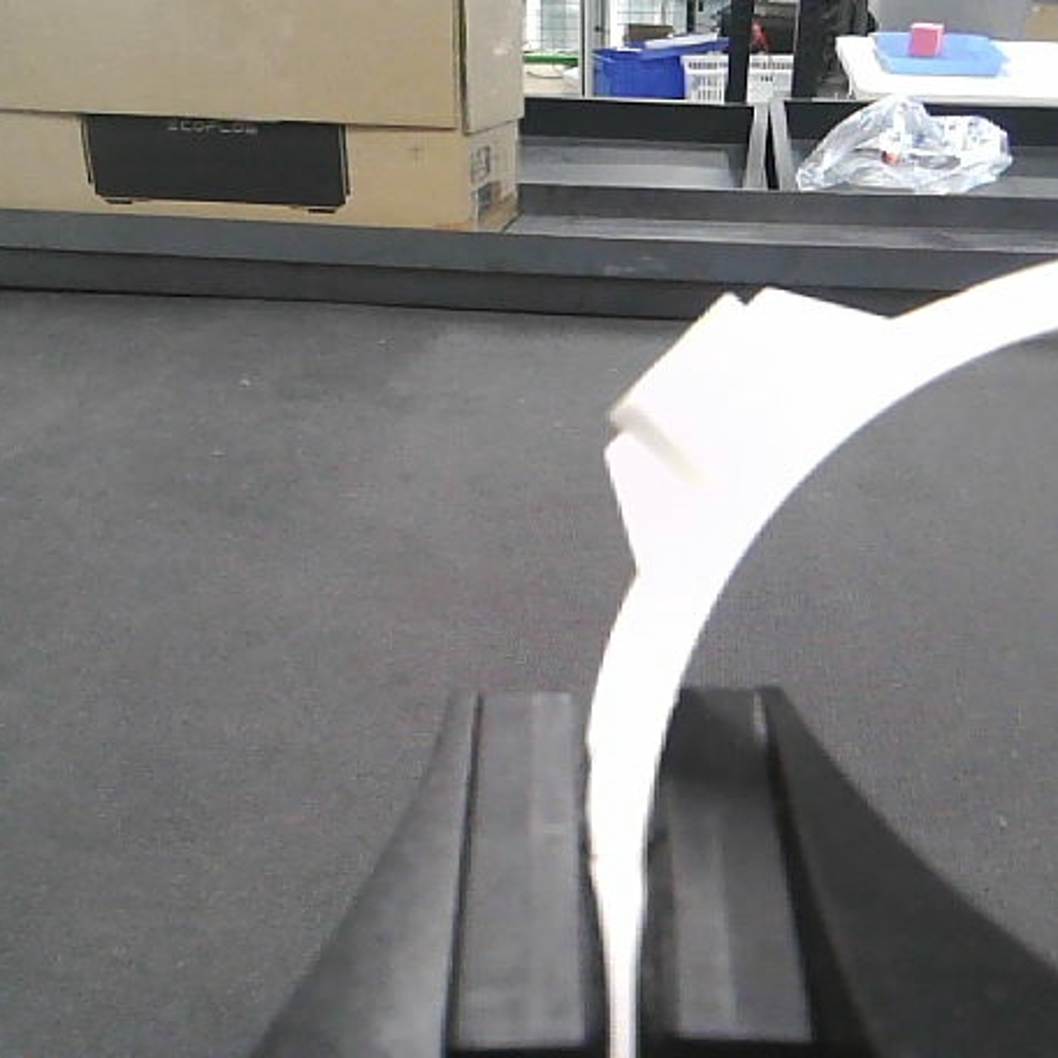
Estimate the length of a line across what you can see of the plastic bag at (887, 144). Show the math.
Real size ~ 28.0 cm
Endpoints: (821, 142), (1009, 149)
Size in the image = sqrt((1009 - 821)**2 + (149 - 142)**2) = 188 px
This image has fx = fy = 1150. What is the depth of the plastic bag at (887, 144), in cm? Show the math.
Distance = focal length * real size / size in the image = 1150 * 28.0 / 188 = 171.3 cm
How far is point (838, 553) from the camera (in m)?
0.732
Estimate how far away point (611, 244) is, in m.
1.028
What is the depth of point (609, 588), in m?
0.698
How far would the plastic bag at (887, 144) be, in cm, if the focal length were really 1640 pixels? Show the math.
Distance = focal length * real size / size in the image = 1640 * 28.0 / 188 = 244.3 cm
